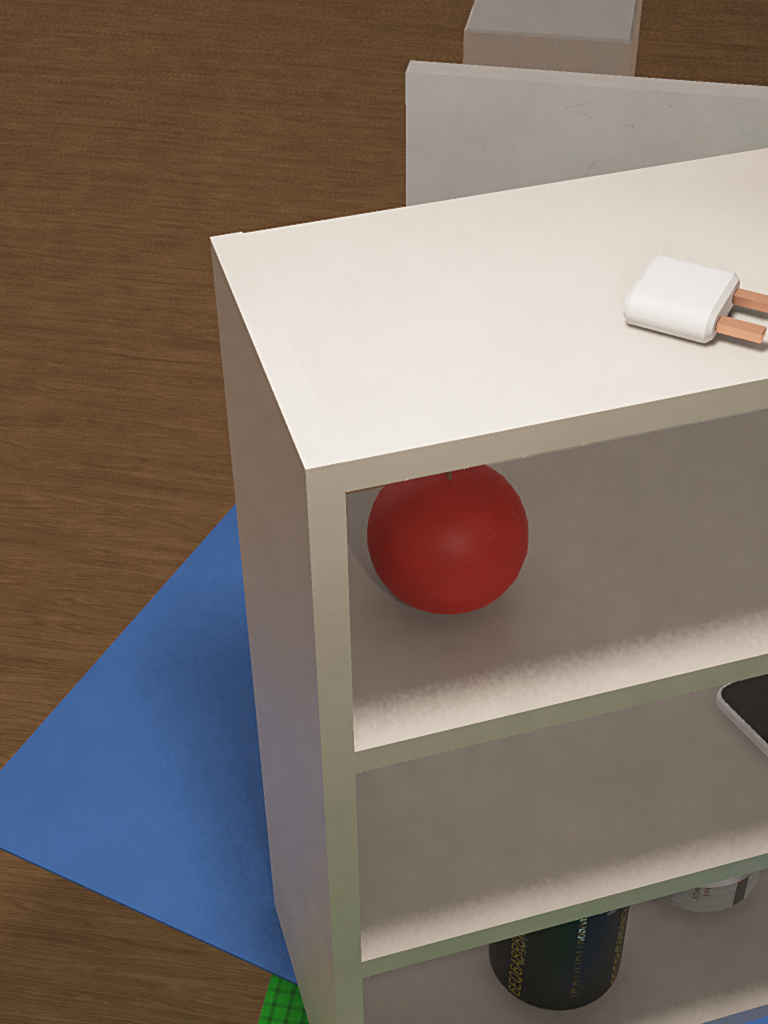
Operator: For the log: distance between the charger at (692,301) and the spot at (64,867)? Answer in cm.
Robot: 62.9 centimeters
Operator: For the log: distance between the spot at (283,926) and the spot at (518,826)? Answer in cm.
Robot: 21.9 centimeters
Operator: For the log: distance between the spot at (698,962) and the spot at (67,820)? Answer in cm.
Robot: 43.2 centimeters
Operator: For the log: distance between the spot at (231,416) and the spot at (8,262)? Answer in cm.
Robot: 218.1 centimeters
